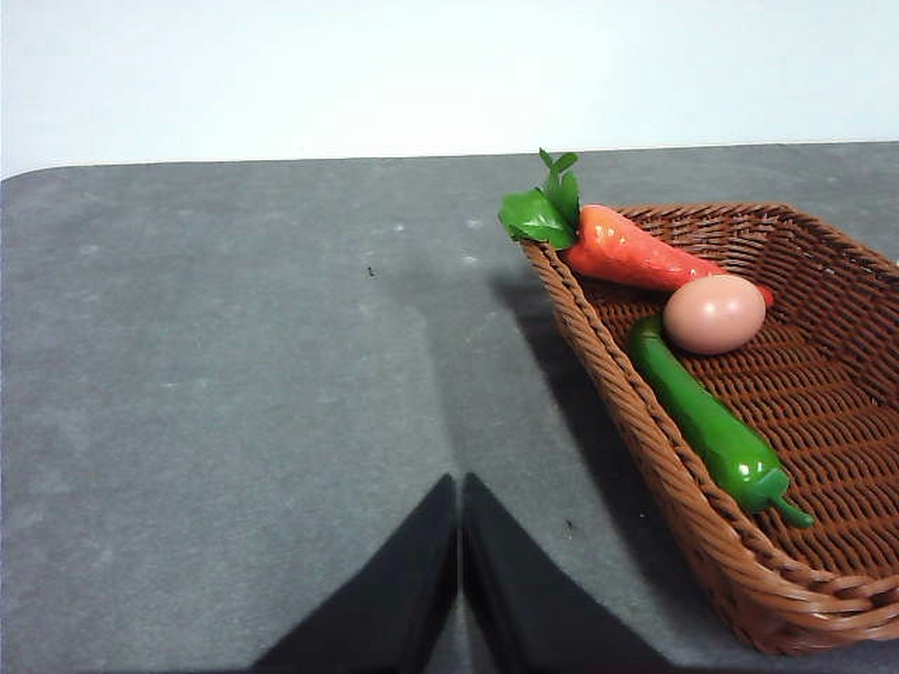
Give me the direct distance from the brown wicker basket near (787, 407) to the red-orange carrot near (639, 253).
Looks like 11 cm.
Work out how far the pinkish-tan egg near (715, 313) is from the green pepper near (710, 423).
About 9 cm, straight-line.
How wide do my fingers need to spread to hold the pinkish-tan egg?
5 cm or so.
How far from the camera would you say the pinkish-tan egg is?
It's 35 cm away.
What distance separates the brown wicker basket from the camera?
It's roughly 33 cm from the lens.
